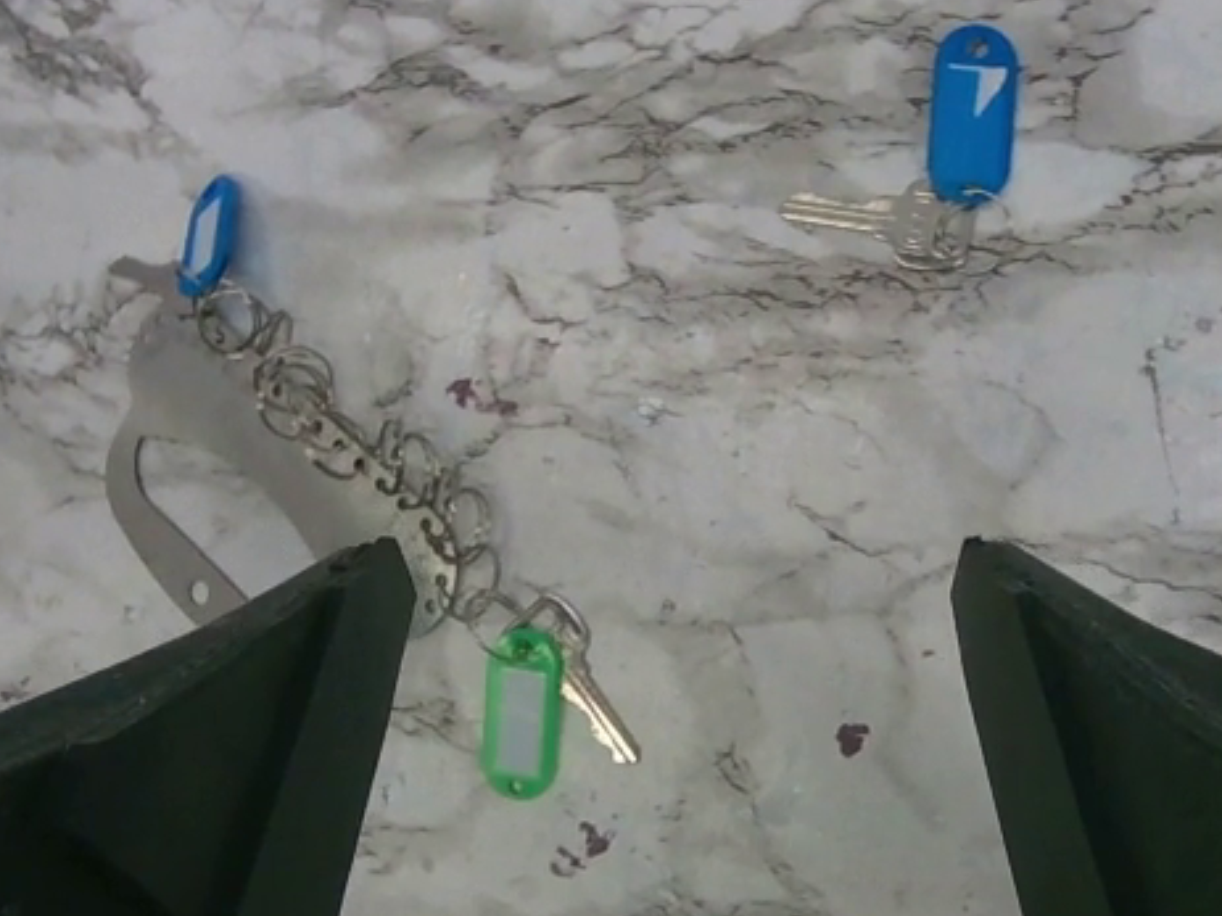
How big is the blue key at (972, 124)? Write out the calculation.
Real size ≈ 4.9 cm
Edges: (967, 205), (979, 25)
Size in pixels = sqrt((979 - 967)^2 + (205 - 25)^2) = 180 px
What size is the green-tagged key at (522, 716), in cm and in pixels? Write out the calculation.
Real size ≈ 4.8 cm
Edges: (517, 798), (528, 630)
Size in pixels = sqrt((528 - 517)^2 + (798 - 630)^2) = 168 px
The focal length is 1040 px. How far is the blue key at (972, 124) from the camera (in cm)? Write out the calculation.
Distance = focal length * real size / size in pixels = 1040 * 4.9 / 180 = 28.3 cm
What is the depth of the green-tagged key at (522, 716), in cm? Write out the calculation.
Distance = focal length * real size / size in pixels = 1040 * 4.8 / 168 = 29.7 cm
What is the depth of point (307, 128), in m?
0.342
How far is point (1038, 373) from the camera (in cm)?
26.5
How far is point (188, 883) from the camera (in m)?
0.089
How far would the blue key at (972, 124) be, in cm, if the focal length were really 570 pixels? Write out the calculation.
Distance = focal length * real size / size in pixels = 570 * 4.9 / 180 = 15.5 cm
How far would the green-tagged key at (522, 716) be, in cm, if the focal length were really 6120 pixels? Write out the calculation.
Distance = focal length * real size / size in pixels = 6120 * 4.8 / 168 = 174.9 cm
